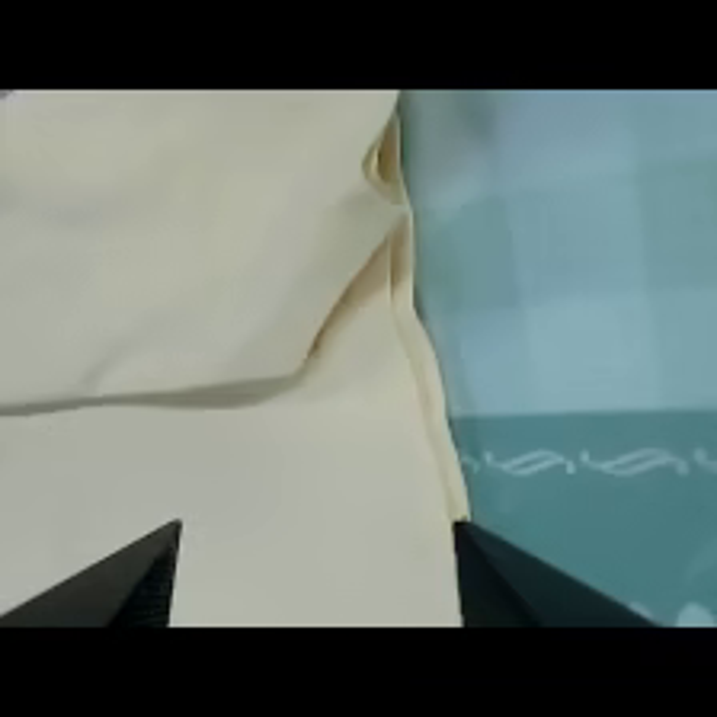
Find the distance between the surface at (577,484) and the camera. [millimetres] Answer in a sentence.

It's roughly 270mm from the lens.

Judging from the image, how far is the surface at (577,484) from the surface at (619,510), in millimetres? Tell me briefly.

Around 17mm, point to point.

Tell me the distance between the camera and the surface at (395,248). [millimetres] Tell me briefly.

Approximately 276mm.

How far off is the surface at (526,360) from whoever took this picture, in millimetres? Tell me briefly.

Roughly 263mm.

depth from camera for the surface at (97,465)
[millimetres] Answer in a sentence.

Its depth is about 417mm.

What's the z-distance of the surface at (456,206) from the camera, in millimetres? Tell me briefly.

Depth: 258mm.

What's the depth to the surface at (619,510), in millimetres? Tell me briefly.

Close to 265mm.

